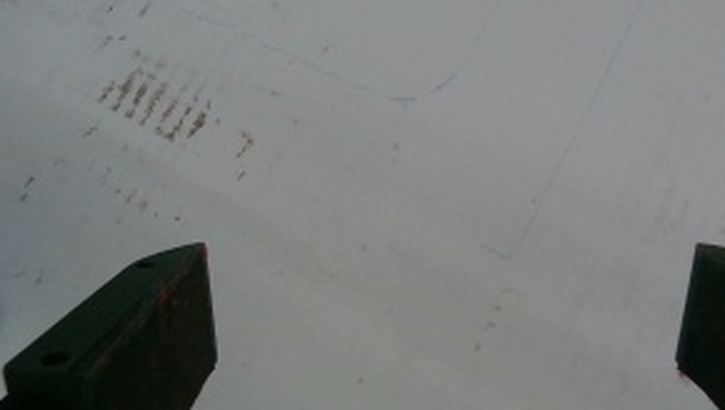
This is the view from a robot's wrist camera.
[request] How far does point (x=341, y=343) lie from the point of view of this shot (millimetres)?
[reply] about 290 millimetres
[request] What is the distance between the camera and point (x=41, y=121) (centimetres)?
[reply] about 37.4 centimetres
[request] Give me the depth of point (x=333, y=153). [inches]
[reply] about 13.0 inches
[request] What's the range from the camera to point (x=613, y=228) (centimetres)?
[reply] about 28.4 centimetres
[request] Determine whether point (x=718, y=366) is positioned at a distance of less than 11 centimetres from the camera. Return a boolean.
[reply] true
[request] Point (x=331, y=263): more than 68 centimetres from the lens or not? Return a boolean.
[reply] false
